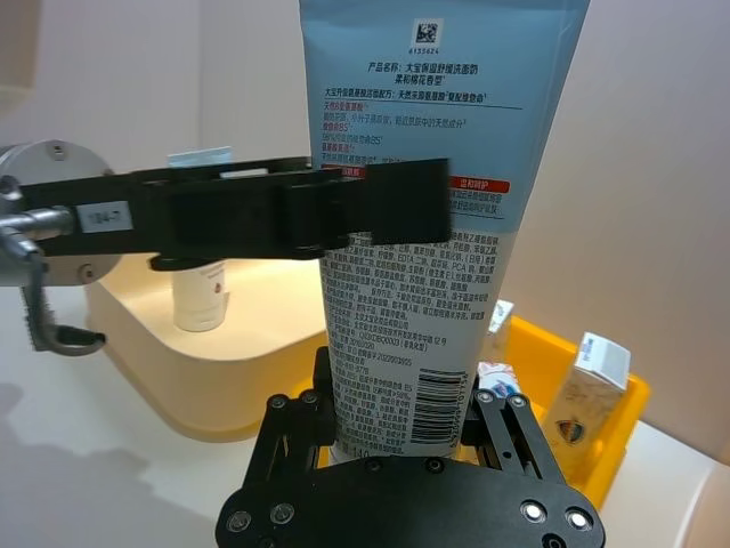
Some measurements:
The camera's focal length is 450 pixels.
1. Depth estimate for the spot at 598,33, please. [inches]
around 15.3 inches
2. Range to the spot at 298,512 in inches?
around 4.3 inches
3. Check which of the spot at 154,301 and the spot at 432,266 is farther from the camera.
the spot at 154,301
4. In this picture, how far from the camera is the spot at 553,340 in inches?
around 16.0 inches
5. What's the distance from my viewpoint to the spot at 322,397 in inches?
around 5.9 inches
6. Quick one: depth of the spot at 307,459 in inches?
around 5.2 inches
